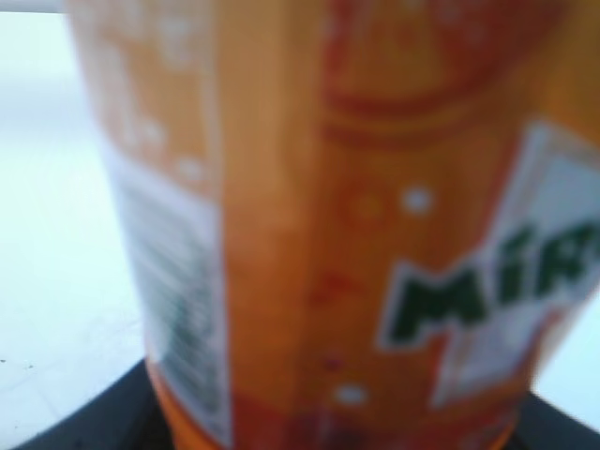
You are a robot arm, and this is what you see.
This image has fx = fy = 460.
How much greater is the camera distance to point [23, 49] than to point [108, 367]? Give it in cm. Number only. 25
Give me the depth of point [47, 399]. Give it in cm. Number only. 16
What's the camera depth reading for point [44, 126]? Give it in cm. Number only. 31
